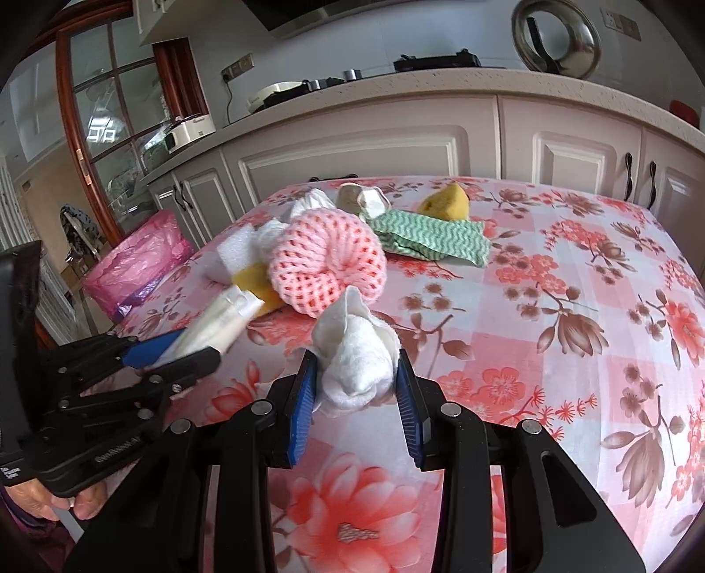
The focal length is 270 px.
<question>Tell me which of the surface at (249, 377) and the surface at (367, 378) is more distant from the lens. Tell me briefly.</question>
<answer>That would be the surface at (249, 377).</answer>
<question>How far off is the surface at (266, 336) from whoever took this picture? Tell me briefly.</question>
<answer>The surface at (266, 336) sits about 9.1 inches away.</answer>
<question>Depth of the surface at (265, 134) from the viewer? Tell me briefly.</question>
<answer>Its depth is about 22.4 inches.</answer>
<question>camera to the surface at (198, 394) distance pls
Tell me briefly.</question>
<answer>It's 7.6 inches away.</answer>
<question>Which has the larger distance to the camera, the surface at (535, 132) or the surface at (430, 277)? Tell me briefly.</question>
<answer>My answer is the surface at (535, 132).</answer>
